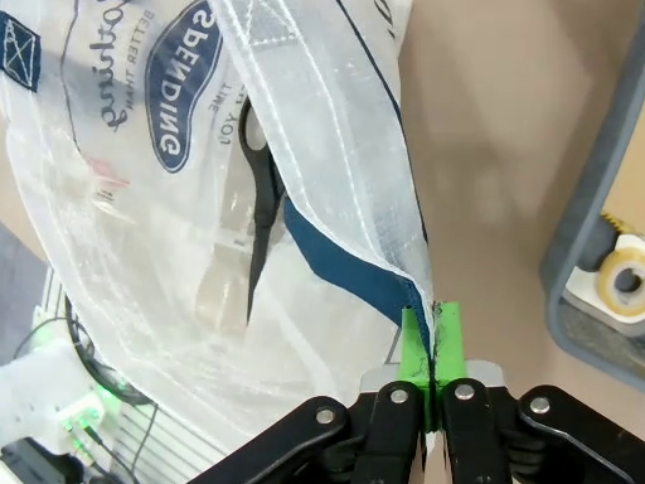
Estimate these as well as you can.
(1) Give me the range from the camera to the tape roll at 631,284. In mm, please. Roughly is fine. Number only.
Solution: 282
(2) Please determine whether the point at 541,151 is closer to the camera than the point at 111,400. Reply YES or NO.
Solution: YES.
(3) How far away does the point at 32,410 sit from the point where this was shot, in mm? Roughly is fine. Number only.
Solution: 557
